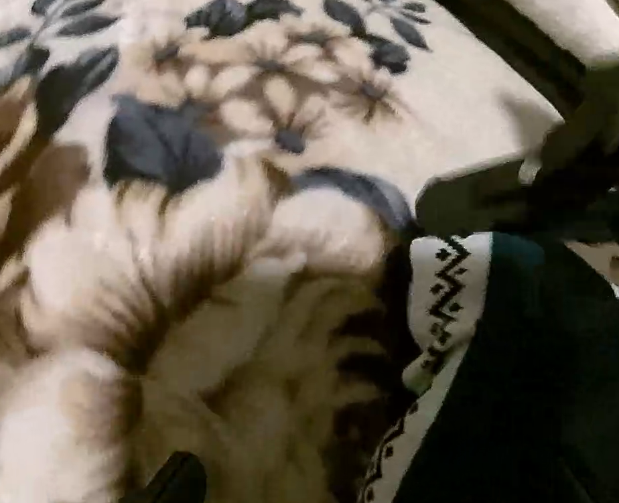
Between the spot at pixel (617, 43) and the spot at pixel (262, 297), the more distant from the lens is the spot at pixel (617, 43).
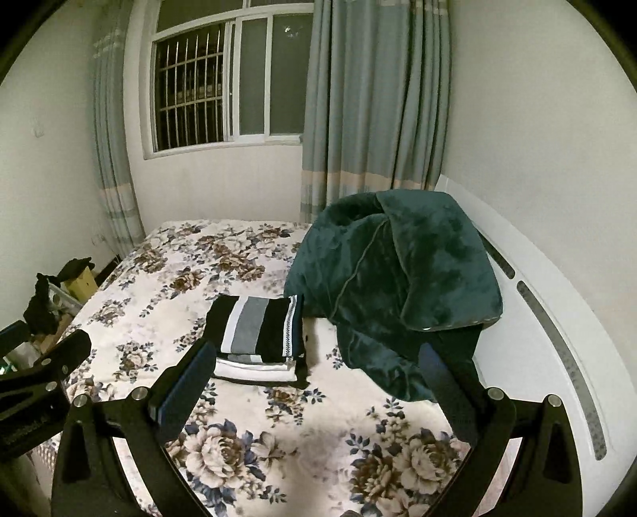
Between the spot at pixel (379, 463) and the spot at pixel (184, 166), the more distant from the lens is the spot at pixel (184, 166).
